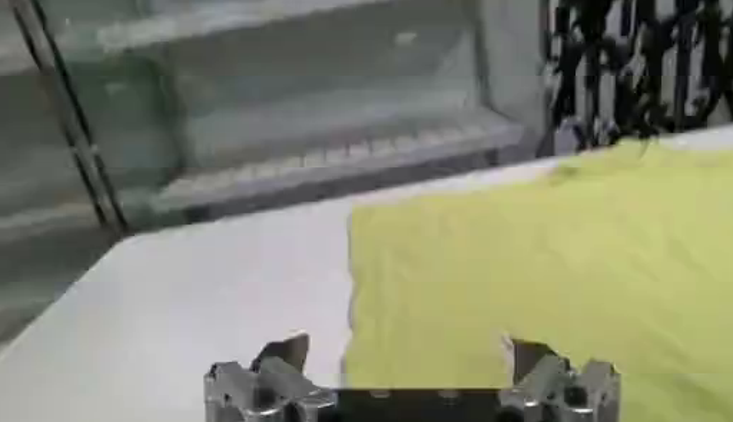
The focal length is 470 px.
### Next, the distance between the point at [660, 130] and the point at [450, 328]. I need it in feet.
Estimated: 3.9 feet.

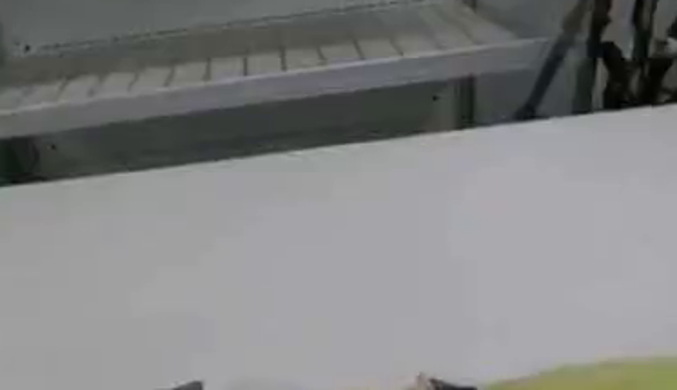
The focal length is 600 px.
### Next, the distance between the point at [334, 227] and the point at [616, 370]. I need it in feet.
Estimated: 0.5 feet.

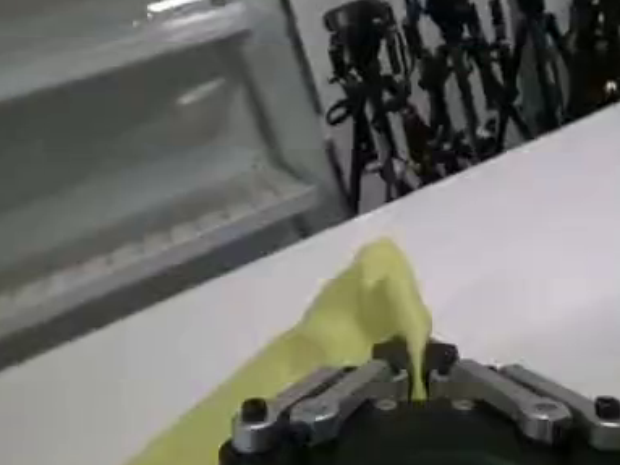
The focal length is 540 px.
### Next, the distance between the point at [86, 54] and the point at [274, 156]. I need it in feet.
Estimated: 1.8 feet.

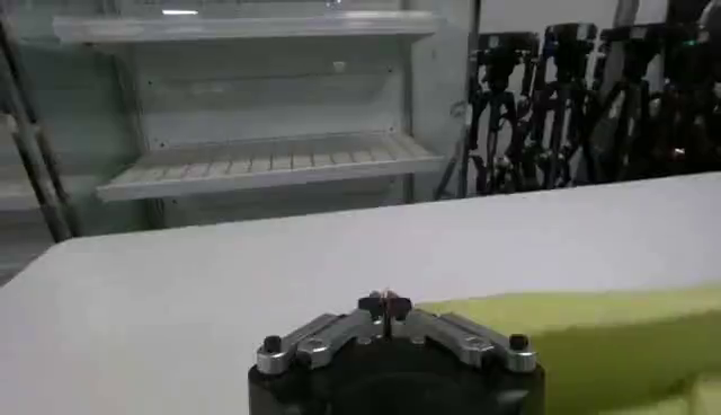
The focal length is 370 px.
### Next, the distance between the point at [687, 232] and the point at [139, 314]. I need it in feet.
Estimated: 2.2 feet.

